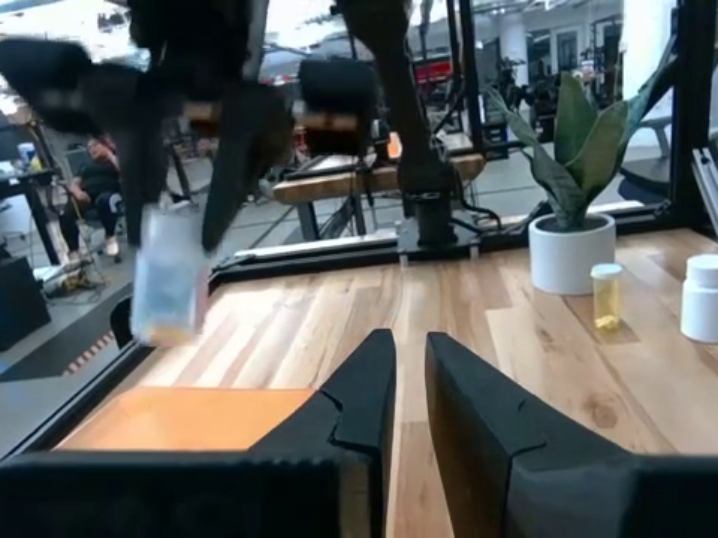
Which way should the pill bottle at 711,286 slide to get closer to the centre of the photo, right or left? -> Left.
On a round trip from its current spot to the yellowish bottle at 608,271 and back, does the gripper's return leg head left in the camera view? -> Yes.
The yellowish bottle at 608,271 sits toward which compass direction, west or east, if this photo was taken with the camera level and looking south? -> West.
